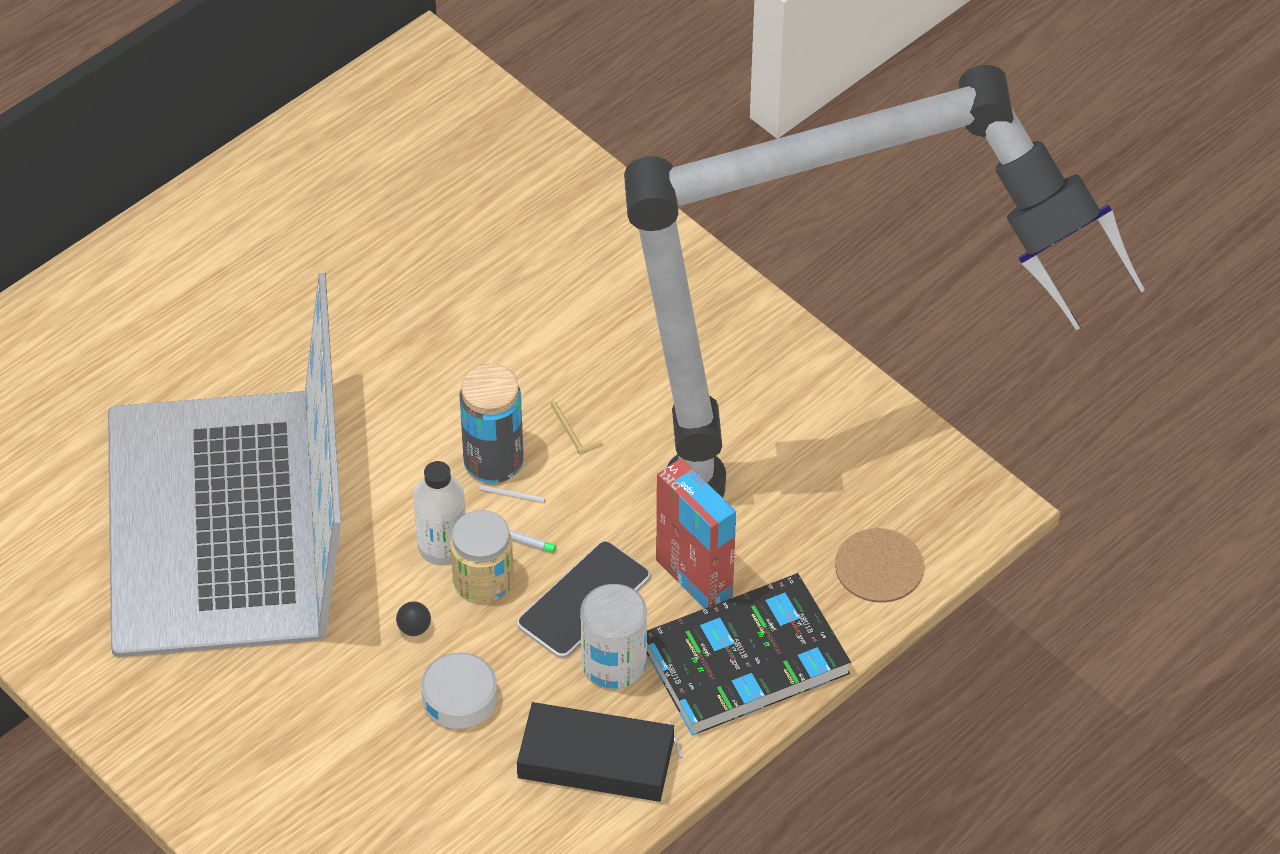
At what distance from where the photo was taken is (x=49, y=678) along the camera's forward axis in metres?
3.986

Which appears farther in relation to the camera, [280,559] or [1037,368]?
[1037,368]

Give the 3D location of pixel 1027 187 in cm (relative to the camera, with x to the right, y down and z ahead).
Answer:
(42.7, -26.4, 387.2)

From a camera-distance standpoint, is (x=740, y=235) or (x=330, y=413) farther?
(x=740, y=235)

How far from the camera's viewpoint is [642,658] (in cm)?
396.0

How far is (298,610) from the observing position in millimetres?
4029

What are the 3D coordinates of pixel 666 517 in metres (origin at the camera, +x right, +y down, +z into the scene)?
(0.030, 0.103, 3.996)

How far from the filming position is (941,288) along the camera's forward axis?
5.451 meters

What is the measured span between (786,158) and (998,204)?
6.037ft

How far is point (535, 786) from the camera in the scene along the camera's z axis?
390.1 centimetres

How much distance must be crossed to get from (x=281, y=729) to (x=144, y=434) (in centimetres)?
44.8

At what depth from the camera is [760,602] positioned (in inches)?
158.36

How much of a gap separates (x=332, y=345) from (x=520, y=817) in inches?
27.96

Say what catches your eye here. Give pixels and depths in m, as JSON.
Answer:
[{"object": "box", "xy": [695, 534], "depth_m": 3.955}, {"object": "phone", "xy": [569, 594], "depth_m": 4.048}]

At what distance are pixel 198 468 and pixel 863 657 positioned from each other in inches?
32.23

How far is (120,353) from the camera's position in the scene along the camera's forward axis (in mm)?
4273

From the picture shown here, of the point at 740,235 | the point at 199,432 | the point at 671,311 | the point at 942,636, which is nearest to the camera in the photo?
the point at 671,311

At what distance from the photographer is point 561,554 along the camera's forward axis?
4.093m
